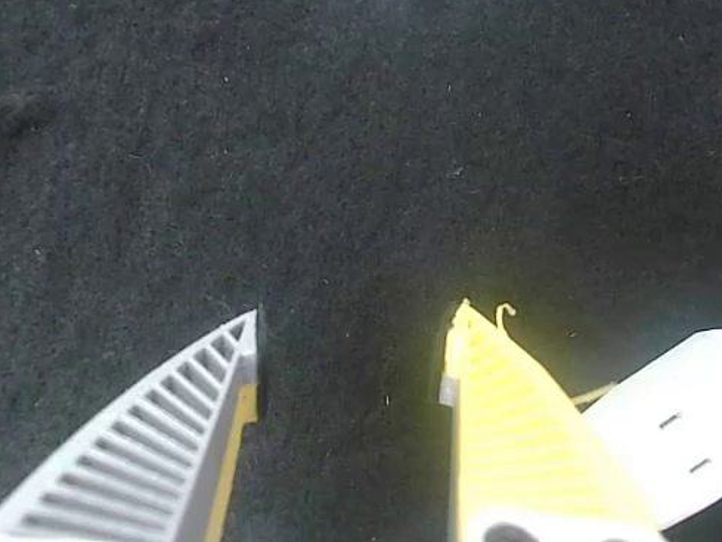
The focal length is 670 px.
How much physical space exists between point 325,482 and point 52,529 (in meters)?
0.097

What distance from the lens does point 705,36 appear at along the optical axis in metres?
0.199

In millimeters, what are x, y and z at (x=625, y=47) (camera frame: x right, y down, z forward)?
(76, -65, 195)

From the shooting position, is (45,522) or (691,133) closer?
(45,522)

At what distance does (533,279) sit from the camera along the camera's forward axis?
18.1 cm

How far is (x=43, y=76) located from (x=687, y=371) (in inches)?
7.00

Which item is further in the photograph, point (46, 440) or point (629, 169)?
point (629, 169)

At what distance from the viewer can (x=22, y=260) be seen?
16.6 cm

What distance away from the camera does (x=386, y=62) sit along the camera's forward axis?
18.6cm

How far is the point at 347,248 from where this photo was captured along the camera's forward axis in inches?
6.95

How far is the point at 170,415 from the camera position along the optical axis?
96 mm

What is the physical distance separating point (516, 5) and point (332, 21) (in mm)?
54

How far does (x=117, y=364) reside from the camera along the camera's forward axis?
0.543 feet

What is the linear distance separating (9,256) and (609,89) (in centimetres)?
16.8

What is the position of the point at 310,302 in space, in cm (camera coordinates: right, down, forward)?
(-1.3, 0.8, 17.3)

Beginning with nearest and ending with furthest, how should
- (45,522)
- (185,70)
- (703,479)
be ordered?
(45,522) → (703,479) → (185,70)

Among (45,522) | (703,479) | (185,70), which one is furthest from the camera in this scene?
(185,70)

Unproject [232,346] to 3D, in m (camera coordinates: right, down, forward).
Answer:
(-0.021, 0.012, 0.111)

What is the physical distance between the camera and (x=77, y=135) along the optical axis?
17.3cm

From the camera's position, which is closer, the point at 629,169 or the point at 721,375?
the point at 721,375

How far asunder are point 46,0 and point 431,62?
107mm

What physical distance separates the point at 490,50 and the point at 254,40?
0.067 m

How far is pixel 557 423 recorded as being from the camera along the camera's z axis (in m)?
0.091
